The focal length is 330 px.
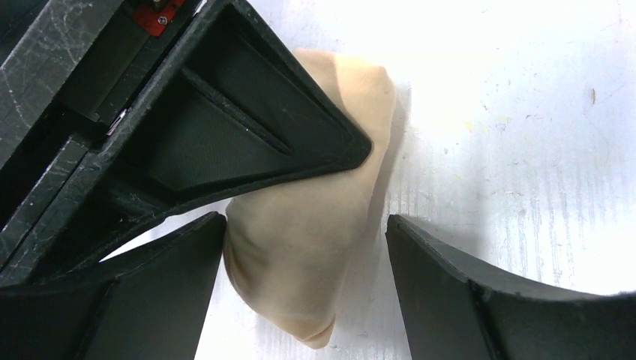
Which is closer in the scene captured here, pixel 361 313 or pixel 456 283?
pixel 456 283

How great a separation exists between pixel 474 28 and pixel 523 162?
2.53 inches

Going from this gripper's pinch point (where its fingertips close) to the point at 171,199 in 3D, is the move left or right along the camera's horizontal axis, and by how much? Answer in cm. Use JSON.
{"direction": "left", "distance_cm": 3.9}

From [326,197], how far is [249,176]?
32 millimetres

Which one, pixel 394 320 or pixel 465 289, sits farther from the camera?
pixel 394 320

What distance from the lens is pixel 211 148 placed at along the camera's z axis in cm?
10.3

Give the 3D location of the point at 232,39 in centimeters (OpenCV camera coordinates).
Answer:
(-2.4, -4.2, 9.4)

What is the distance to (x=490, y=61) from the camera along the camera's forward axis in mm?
142

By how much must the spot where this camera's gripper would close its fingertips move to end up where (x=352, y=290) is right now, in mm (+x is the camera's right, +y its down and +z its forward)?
(23, 35, 8)

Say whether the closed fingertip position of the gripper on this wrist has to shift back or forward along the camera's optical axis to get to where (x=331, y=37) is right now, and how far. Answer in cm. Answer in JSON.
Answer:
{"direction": "forward", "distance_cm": 2.5}

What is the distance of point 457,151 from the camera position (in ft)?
0.473

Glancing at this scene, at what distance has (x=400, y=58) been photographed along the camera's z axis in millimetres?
158

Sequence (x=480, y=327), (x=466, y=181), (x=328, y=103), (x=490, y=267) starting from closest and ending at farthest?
(x=480, y=327) < (x=490, y=267) < (x=328, y=103) < (x=466, y=181)

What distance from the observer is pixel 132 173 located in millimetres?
92

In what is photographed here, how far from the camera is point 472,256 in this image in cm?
9.4

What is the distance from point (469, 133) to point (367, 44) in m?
0.069

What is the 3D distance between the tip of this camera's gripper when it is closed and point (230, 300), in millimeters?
74

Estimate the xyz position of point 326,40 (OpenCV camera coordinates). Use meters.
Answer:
(0.006, -0.077, 0.175)

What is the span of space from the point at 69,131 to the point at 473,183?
14.5 cm

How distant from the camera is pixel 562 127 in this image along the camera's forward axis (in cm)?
13.0

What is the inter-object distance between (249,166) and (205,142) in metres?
0.017

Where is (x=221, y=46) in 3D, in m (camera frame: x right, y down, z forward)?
(-0.027, -0.040, 0.094)

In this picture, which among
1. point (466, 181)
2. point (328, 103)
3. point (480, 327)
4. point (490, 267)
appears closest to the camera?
point (480, 327)

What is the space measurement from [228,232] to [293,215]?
3.1 centimetres

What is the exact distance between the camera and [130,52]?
87 millimetres

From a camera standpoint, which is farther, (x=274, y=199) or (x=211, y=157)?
(x=274, y=199)

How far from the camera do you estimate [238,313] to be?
0.181 meters
